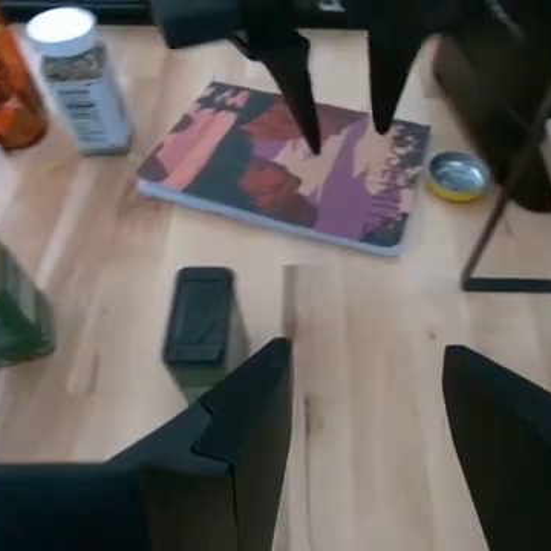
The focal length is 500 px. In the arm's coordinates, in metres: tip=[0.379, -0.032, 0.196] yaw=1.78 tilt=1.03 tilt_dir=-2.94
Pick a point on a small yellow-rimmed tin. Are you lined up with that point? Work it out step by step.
Small yellow-rimmed tin: pixel (459, 175)
Going straight down, the gripper lands at: (337, 542)
Gap right in the picture ~ 0.106 m
Gap up in the picture ~ 0.277 m
Picture right, in the arm's axes = (cos(yaw), sin(yaw)) = (cos(1.78), sin(1.78)) = (-0.208, 0.978)
Picture up, in the arm's axes = (-sin(yaw), cos(yaw)) = (-0.978, -0.208)
Move = gap right * picture right + gap up * picture up = 0.106 * (-0.208, 0.978) + 0.277 * (-0.978, -0.208) = (-0.293, 0.046) m
Goal = tip + move = (0.379, -0.032) + (-0.293, 0.046) = (0.086, 0.014) m
Length of the move = sqrt((-0.293)**2 + 0.046**2) = 0.297 m
Lined up (within 0.02 m)? 0.297 >= 0.02, so no
